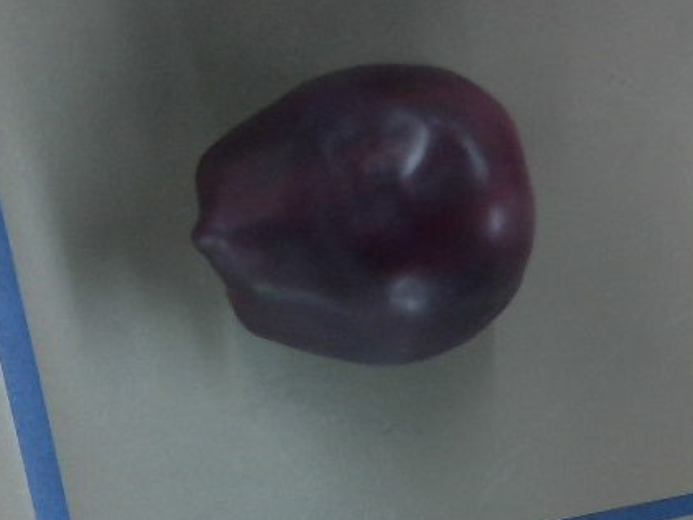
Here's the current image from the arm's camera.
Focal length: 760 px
(1) Need to know if pixel <660, 380> is further from the camera than pixel <81, 167>. Write 1 for yes and 0 for no.
Solution: 1
(2) Between pixel <660, 380> and pixel <81, 167>, what's the distance? Roughly is fine.
Solution: 212mm
(3) Distance from pixel <58, 61> to pixel <27, 484>? Roughly is fine.
Solution: 130mm
(4) Pixel <86, 478> and pixel <83, 229>: distance? Roughly is fine.
Solution: 80mm
(5) Could you estimate how far pixel <58, 61> is from the camera? Roughly is fine.
Solution: 219mm
(6) What distance separates pixel <83, 229> from the camera? Roughly is fine.
Solution: 229mm
